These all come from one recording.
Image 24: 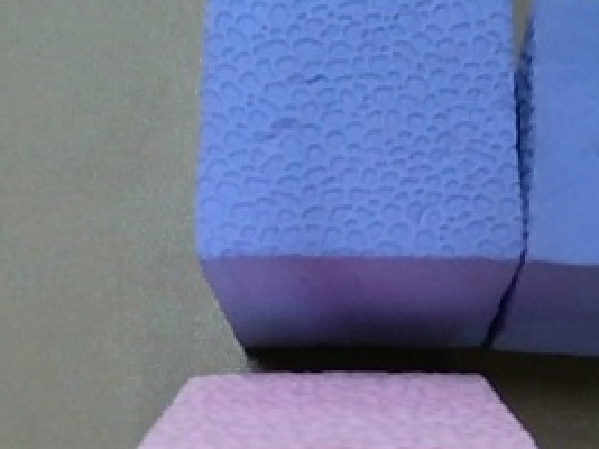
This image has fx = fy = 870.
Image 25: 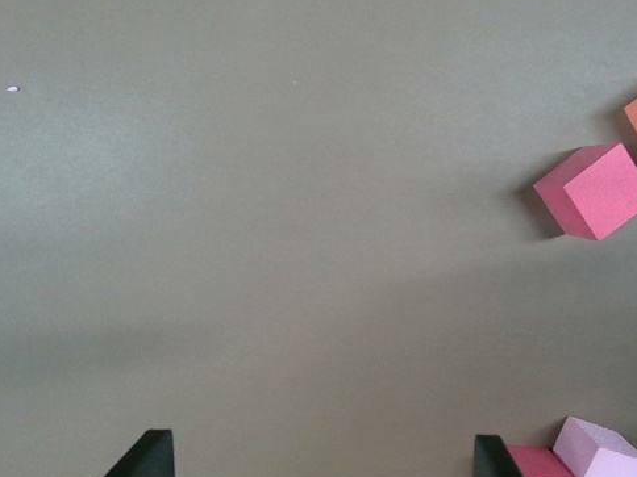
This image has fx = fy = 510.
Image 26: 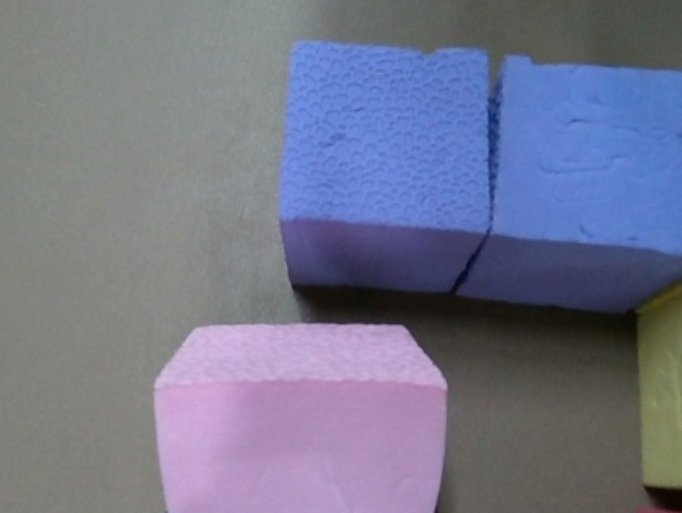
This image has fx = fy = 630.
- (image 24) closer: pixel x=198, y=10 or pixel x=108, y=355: pixel x=108, y=355
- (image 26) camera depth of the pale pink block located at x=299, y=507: 12 cm
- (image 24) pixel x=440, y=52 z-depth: 17 cm
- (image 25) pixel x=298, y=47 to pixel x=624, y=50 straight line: 30 cm
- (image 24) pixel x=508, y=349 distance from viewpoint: 20 cm
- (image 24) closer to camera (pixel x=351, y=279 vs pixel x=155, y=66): pixel x=351, y=279
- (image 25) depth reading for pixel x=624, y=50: 45 cm
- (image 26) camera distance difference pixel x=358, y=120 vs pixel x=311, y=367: 5 cm
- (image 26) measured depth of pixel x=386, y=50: 19 cm
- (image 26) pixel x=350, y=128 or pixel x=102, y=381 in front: pixel x=350, y=128
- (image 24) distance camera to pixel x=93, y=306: 22 cm
